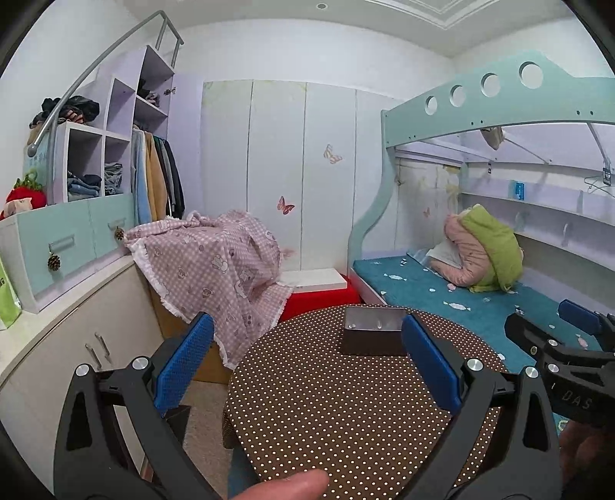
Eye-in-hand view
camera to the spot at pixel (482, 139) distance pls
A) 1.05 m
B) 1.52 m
B) 1.52 m
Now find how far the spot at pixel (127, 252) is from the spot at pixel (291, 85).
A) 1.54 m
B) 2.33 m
A) 1.54 m
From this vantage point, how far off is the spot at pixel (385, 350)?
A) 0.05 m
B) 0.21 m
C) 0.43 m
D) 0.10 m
C) 0.43 m
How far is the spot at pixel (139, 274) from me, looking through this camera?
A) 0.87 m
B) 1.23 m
A) 0.87 m
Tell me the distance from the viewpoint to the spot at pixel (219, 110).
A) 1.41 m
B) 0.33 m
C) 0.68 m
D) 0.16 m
A) 1.41 m
